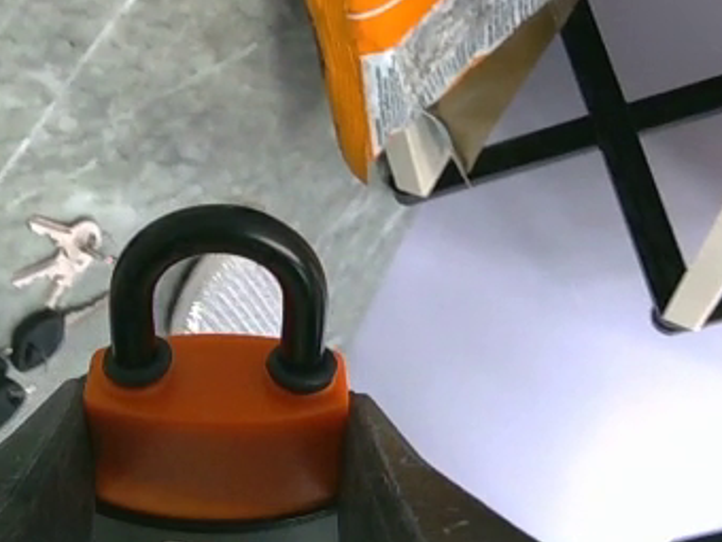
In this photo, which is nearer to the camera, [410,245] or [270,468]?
[270,468]

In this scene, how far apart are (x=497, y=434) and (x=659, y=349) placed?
0.15 m

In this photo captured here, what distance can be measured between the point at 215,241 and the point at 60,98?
0.717ft

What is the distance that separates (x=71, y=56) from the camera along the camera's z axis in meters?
0.30

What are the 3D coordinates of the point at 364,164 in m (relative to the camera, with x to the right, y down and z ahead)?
(0.001, -0.053, 0.423)

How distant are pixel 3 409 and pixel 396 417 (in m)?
0.50

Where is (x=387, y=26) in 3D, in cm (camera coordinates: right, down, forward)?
(1.1, -10.5, 36.6)

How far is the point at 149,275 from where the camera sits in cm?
11.4

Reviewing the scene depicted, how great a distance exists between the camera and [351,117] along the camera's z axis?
404 millimetres

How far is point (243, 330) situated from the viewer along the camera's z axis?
494 millimetres

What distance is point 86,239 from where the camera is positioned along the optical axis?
35.0 cm

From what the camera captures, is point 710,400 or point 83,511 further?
point 710,400

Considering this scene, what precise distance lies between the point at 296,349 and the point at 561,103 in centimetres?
55.1

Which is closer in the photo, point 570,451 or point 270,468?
point 270,468

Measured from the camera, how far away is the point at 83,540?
4.27 inches

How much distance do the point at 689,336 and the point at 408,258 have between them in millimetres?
243

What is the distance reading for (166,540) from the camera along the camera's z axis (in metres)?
0.13

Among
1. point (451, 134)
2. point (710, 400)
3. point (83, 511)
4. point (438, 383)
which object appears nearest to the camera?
point (83, 511)

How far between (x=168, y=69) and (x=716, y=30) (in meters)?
0.44

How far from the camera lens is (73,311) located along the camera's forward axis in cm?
36.5

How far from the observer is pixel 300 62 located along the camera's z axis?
0.44 meters

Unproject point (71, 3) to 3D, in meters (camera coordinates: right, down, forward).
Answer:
(-0.102, -0.094, 0.285)

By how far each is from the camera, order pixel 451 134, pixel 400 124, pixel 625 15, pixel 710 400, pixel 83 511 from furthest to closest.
pixel 710 400 > pixel 625 15 > pixel 451 134 > pixel 400 124 > pixel 83 511
